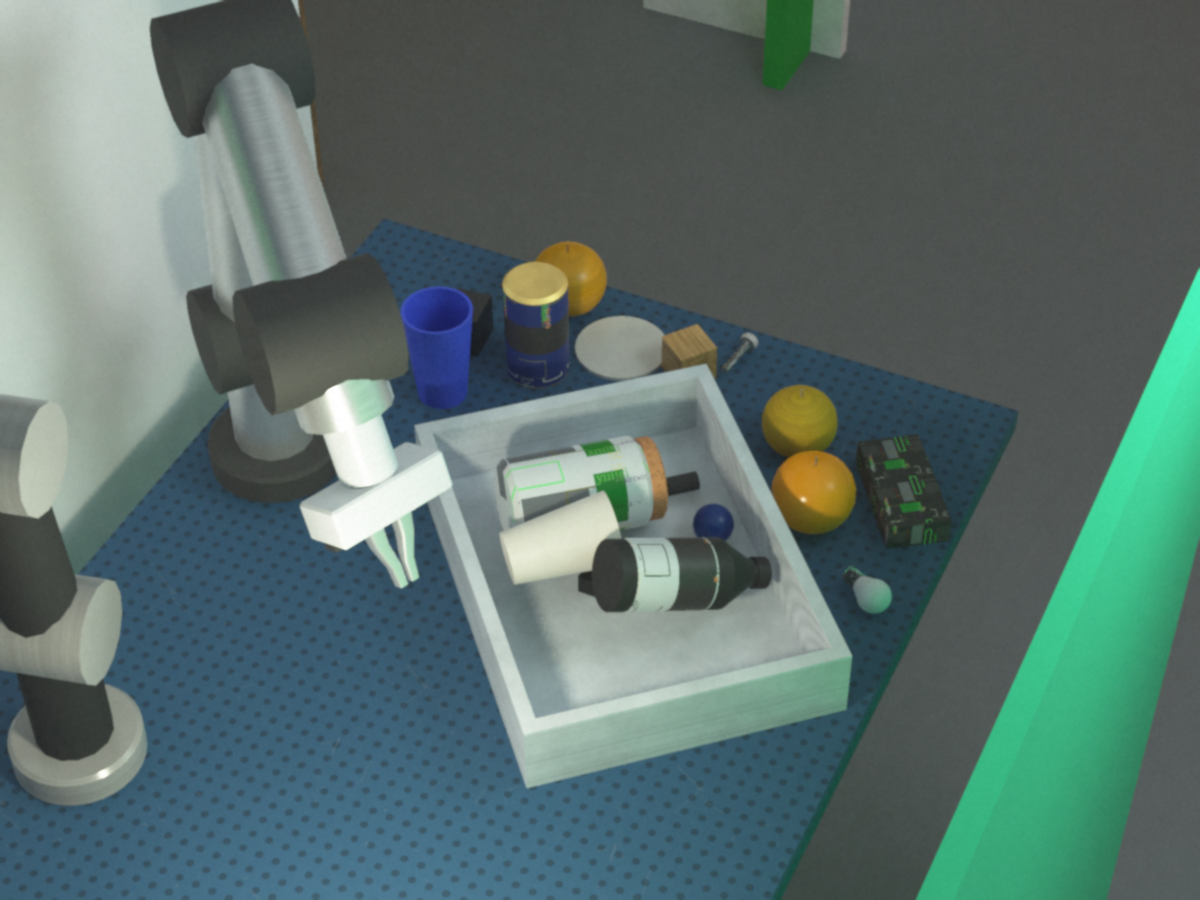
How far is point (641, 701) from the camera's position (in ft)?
6.540

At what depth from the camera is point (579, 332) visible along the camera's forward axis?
245.1 cm

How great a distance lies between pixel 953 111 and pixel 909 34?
25.1 centimetres

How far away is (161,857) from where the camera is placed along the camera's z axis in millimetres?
1971

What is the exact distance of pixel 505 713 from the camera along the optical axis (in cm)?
205.1

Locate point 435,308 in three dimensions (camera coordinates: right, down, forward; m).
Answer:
(-0.168, -0.144, 2.345)

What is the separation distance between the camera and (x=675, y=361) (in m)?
2.371

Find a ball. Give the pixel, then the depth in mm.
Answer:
[713, 522], 2197 mm

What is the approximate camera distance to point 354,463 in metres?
1.848

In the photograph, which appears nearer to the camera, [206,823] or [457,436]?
[206,823]

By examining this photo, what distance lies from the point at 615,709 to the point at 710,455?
0.400 meters

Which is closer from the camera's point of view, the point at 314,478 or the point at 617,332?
the point at 314,478

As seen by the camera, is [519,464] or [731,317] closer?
[519,464]

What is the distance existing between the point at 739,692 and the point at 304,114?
2.957 ft

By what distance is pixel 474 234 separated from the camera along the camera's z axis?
392.8 centimetres

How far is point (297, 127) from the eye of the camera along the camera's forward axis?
1.887m

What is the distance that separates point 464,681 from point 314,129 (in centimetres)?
200.2

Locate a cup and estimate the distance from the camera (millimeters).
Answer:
(559,540), 2102 millimeters

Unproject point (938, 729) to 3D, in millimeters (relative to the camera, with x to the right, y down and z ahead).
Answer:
(464, 383, 3155)
